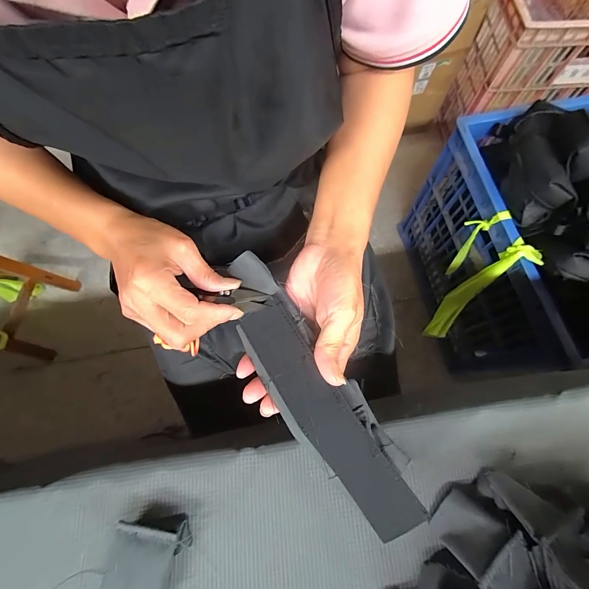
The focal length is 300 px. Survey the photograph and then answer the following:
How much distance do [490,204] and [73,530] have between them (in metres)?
0.886

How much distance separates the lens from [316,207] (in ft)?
0.881

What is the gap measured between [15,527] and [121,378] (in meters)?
0.894

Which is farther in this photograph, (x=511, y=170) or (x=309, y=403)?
(x=511, y=170)

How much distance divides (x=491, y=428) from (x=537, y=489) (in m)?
0.050

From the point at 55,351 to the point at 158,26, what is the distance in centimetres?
132.3

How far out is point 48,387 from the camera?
1024 millimetres

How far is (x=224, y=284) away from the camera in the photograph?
0.785ft

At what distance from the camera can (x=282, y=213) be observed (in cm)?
33.0

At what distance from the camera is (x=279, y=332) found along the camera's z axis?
0.749 ft

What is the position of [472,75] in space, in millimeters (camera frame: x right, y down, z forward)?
(744, -914, 1247)

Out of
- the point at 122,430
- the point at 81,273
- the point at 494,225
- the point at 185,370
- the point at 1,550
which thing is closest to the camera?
the point at 1,550

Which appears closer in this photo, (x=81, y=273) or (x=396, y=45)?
(x=396, y=45)

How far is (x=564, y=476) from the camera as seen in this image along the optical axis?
0.835 feet

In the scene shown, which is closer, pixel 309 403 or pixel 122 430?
pixel 309 403

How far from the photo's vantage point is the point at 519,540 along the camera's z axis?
8.17 inches

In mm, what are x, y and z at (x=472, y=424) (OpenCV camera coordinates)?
(161, 118, 271)

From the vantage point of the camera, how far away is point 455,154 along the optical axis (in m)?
0.799

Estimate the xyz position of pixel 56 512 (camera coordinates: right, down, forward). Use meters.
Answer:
(-0.199, 0.182, 0.250)

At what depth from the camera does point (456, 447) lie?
26.3cm

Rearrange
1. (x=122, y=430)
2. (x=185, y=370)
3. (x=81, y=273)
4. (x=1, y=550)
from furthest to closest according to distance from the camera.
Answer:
1. (x=81, y=273)
2. (x=122, y=430)
3. (x=185, y=370)
4. (x=1, y=550)

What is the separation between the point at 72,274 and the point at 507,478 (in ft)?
4.452

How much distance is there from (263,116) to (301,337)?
146 mm
